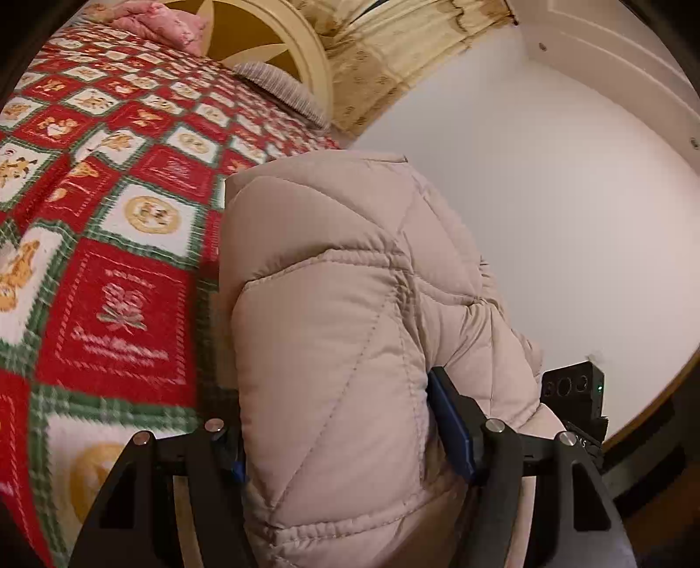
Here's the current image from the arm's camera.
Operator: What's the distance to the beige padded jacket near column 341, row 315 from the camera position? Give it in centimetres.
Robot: The depth of the beige padded jacket near column 341, row 315 is 9.2 centimetres.
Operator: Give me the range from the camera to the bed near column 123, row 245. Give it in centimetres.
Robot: In camera coordinates, the bed near column 123, row 245 has a depth of 12.2 centimetres.
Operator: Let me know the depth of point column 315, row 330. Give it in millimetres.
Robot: In this image, the depth of point column 315, row 330 is roughly 87 millimetres.
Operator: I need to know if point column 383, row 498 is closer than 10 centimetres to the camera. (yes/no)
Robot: yes
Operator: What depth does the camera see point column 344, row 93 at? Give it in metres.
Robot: Point column 344, row 93 lies at roughly 1.374 metres from the camera.
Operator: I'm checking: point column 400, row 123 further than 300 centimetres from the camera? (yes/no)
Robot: no
